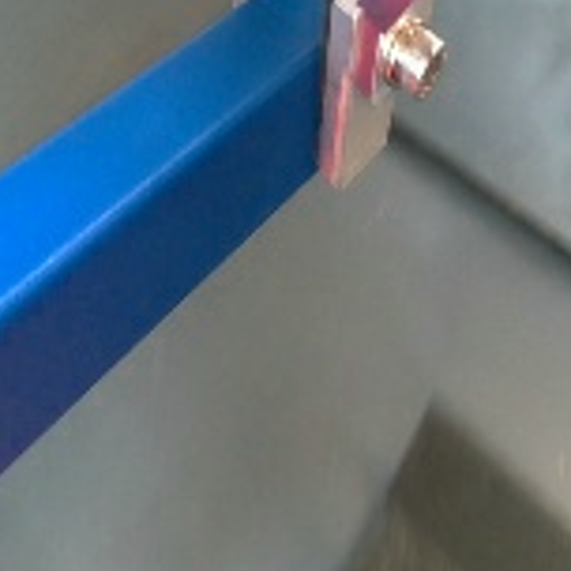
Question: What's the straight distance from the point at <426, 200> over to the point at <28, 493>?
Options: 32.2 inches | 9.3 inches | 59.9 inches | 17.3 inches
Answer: 9.3 inches

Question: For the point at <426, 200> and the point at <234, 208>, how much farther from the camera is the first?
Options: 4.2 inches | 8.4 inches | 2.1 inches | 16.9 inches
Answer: 8.4 inches

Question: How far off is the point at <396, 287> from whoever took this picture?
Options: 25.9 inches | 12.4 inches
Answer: 12.4 inches

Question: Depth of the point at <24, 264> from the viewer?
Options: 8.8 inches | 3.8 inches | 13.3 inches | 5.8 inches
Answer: 3.8 inches

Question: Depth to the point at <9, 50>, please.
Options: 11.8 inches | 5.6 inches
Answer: 11.8 inches

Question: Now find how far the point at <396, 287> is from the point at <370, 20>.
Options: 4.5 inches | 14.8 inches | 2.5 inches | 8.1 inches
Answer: 8.1 inches

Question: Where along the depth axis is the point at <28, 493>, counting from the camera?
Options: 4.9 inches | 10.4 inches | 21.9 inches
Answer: 10.4 inches

